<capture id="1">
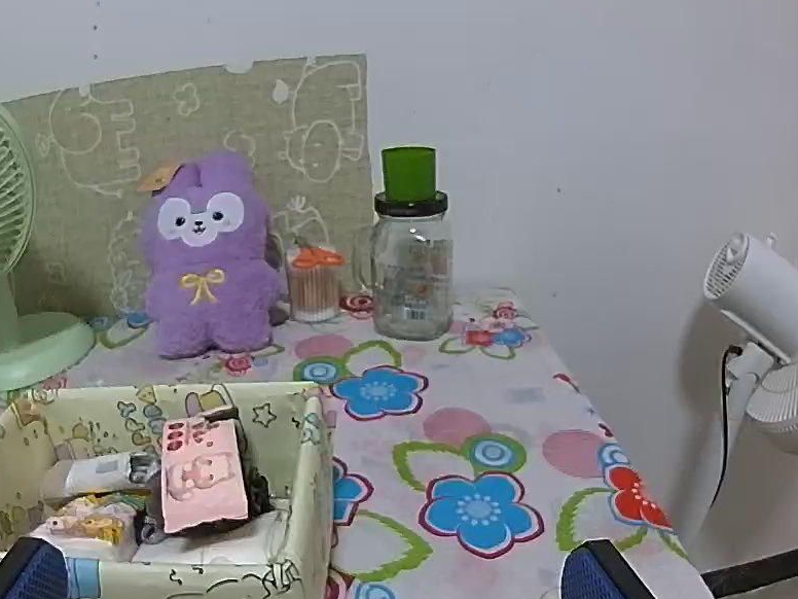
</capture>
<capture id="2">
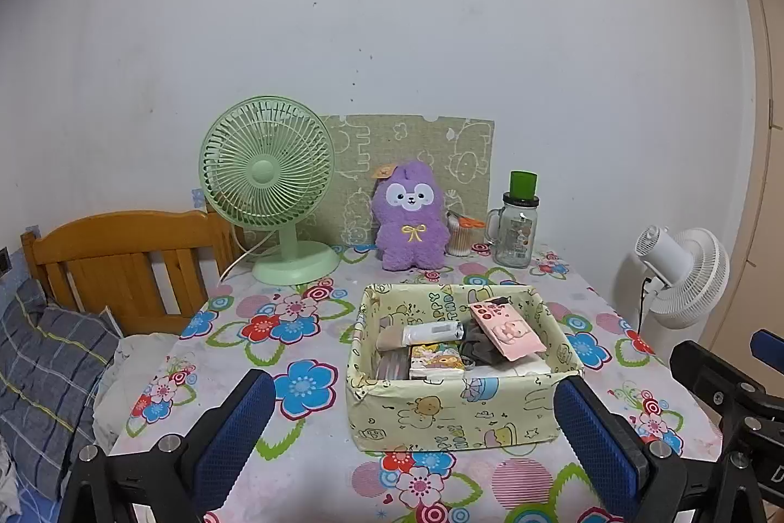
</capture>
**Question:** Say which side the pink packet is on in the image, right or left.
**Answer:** right

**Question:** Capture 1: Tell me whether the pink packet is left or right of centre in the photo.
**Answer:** left

